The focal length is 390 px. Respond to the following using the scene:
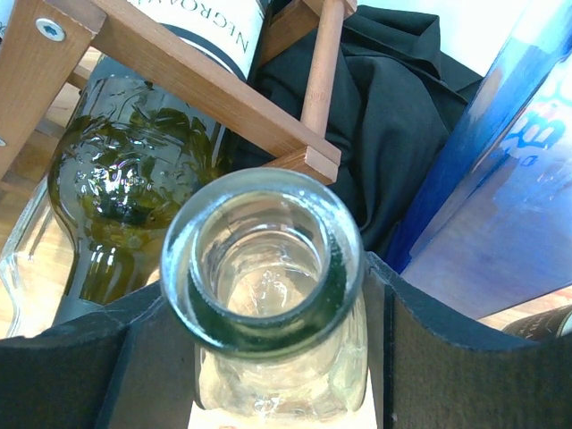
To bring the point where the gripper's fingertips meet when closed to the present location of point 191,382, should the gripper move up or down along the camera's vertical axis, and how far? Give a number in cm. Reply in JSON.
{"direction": "down", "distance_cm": 3.4}

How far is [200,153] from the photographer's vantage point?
16.6 cm

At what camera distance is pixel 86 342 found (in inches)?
2.63

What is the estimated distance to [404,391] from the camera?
3.37 inches

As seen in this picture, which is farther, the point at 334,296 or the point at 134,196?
the point at 134,196

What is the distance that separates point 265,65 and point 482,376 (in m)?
0.264

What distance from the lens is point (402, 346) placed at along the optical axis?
0.287 feet

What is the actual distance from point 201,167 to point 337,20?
0.377ft

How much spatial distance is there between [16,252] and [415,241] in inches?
8.69

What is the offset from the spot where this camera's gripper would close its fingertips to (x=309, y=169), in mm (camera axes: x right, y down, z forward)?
(10, -38, 14)

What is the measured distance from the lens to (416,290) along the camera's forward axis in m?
0.103

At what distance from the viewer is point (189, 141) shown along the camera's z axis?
0.163 metres

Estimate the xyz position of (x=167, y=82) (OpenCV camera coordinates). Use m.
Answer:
(-0.042, -0.047, 0.139)

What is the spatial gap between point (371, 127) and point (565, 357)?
0.696 feet

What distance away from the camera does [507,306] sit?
0.587 ft

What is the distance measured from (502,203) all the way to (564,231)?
0.067 feet

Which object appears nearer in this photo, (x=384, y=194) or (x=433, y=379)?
(x=433, y=379)

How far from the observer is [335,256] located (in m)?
0.104

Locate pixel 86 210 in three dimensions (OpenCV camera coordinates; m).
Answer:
(-0.080, -0.002, 0.157)

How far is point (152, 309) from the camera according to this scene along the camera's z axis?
9.2cm

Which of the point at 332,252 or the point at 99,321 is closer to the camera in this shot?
the point at 99,321

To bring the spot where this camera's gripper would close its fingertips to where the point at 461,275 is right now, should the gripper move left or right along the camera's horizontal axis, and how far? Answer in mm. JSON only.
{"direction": "right", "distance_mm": 82}

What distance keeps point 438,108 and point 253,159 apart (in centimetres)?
18.1

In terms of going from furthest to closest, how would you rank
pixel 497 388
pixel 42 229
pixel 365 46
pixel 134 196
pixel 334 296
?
pixel 365 46
pixel 42 229
pixel 134 196
pixel 334 296
pixel 497 388

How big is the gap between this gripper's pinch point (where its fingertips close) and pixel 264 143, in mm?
52

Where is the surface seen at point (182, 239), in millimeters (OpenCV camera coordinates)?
(-28, 7, 105)

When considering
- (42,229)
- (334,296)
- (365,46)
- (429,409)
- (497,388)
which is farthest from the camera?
(365,46)
